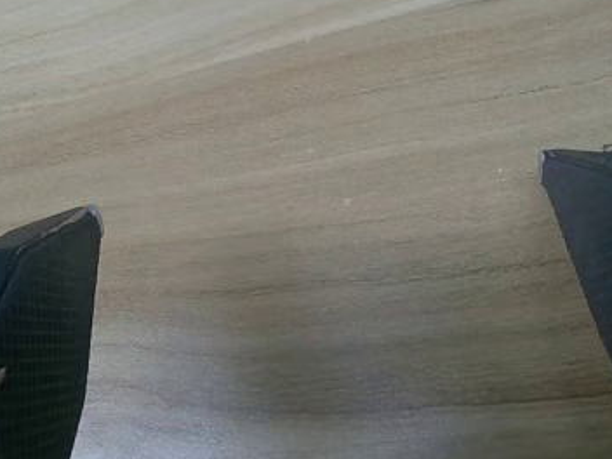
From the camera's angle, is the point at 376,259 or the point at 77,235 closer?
the point at 77,235

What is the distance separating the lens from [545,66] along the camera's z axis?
137mm

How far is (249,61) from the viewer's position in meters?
0.162

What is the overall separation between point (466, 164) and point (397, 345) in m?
0.038

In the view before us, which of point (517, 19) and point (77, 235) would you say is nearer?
point (77, 235)

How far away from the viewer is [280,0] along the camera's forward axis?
164 millimetres

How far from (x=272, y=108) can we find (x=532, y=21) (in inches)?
2.33

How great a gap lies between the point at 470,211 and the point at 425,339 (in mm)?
26

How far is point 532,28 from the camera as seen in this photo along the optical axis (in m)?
0.140

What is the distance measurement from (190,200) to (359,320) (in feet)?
0.159

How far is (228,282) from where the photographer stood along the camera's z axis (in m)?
0.146

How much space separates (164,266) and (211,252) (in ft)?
0.039

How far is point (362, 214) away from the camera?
0.141 metres

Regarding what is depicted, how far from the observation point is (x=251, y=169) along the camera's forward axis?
0.153m

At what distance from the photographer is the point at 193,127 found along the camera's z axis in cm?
16.2

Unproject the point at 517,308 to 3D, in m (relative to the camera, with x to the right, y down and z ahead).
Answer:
(0.038, 0.014, 0.126)

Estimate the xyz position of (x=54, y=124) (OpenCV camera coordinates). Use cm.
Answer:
(-6.7, -2.8, 17.7)

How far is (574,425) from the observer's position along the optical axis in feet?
0.387

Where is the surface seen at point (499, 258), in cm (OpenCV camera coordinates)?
(3.6, 0.5, 12.9)

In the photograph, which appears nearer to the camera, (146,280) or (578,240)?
(578,240)

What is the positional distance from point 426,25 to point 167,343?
89 mm
